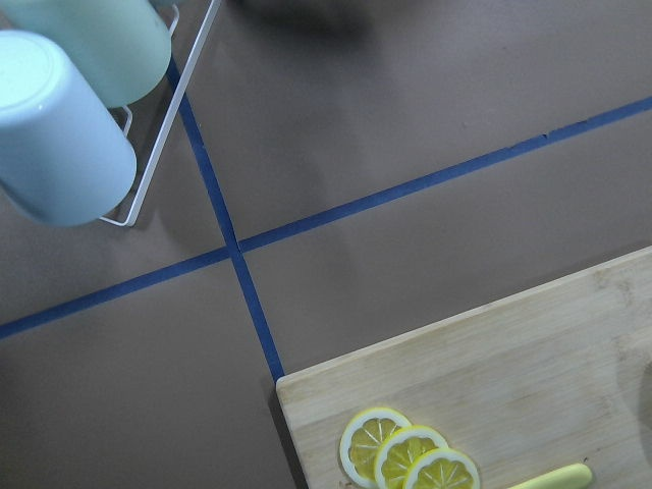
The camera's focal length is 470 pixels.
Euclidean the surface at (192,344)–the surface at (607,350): 0.323 m.
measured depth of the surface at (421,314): 0.376 m.
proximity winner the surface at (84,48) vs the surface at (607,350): The surface at (84,48).
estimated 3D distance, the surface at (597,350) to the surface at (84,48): 0.405 m.
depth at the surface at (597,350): 0.366 m.
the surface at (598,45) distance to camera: 0.390 m.
